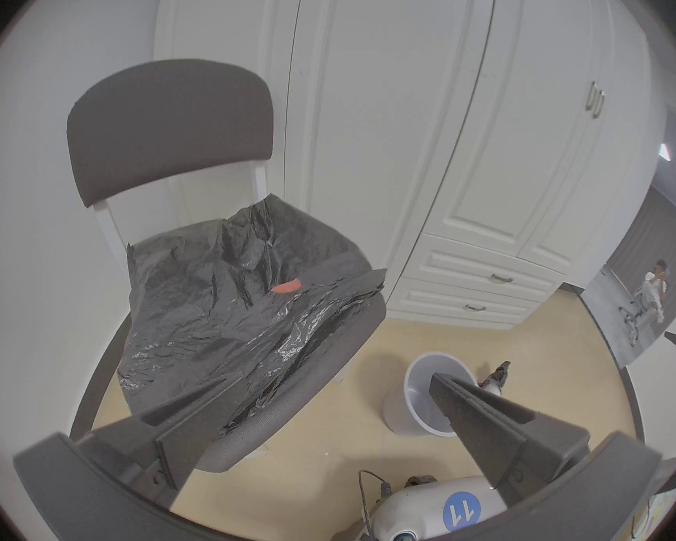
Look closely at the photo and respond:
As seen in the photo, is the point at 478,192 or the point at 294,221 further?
the point at 478,192

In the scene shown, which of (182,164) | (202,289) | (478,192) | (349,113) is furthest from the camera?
(478,192)

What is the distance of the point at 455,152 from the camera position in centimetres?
41.0

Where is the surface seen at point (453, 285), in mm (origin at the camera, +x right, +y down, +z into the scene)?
(433, 54, 699)

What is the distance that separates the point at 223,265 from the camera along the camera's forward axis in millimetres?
263

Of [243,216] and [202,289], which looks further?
[243,216]

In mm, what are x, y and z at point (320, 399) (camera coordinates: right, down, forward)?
(-58, 417, 588)

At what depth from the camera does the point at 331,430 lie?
1.692 feet

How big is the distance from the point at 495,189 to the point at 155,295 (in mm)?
746

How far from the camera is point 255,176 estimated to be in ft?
1.43

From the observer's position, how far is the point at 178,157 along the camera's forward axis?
0.866 feet

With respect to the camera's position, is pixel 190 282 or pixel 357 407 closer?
pixel 190 282

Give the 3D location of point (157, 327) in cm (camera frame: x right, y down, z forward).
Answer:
(-18.9, 5.9, 16.4)

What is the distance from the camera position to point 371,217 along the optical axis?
0.56 m

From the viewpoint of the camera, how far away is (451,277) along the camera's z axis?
0.68 metres

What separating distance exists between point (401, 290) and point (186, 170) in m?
0.73

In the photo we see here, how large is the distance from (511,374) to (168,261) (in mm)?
1266

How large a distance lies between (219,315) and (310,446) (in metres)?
0.54

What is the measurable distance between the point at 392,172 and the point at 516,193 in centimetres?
37.8

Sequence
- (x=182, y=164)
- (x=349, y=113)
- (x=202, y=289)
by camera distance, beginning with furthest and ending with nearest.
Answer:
(x=349, y=113) > (x=182, y=164) > (x=202, y=289)

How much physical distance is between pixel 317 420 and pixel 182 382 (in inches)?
21.58

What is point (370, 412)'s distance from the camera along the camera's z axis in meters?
0.57

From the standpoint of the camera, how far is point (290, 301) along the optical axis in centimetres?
19.6
